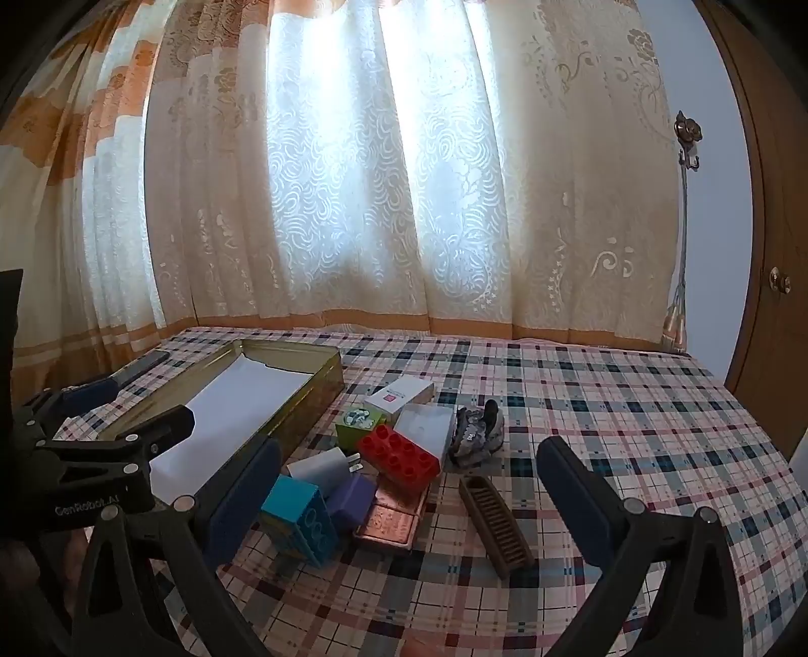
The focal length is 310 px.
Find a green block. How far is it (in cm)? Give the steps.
Position in the image: (357, 420)
Edge pixels: (337, 444), (371, 410)
Span in the image = √((371 - 337)² + (444 - 410)²) = 48 px
True span ≈ 4.8 cm
Distance = focal length · true span / span in the image = 310 · 4.8 / 48 = 31.0 cm
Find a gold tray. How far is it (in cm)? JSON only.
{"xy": [296, 418], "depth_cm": 29.3}
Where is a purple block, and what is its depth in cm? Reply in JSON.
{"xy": [349, 503], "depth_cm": 19.0}
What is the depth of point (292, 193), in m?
0.481
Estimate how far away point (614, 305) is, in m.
0.447
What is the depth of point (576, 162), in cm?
36.1
